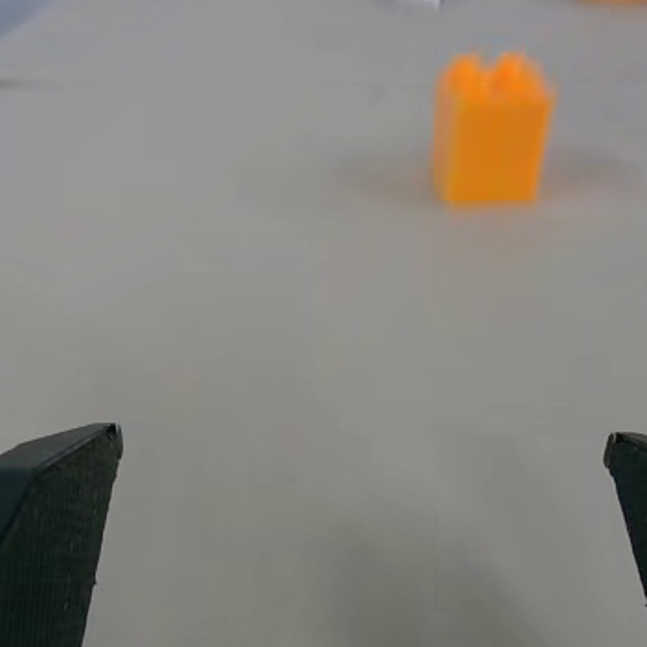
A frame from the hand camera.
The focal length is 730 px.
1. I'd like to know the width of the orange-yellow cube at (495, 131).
40 mm
